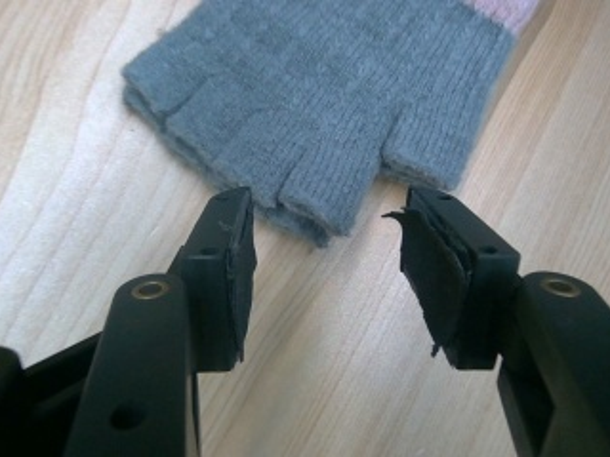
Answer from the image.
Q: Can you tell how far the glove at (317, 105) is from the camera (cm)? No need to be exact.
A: approx. 15 cm
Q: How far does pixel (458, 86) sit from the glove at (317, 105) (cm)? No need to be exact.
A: approx. 6 cm
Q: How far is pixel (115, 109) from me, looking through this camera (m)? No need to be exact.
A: approx. 0.15 m
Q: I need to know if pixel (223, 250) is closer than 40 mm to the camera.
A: nope
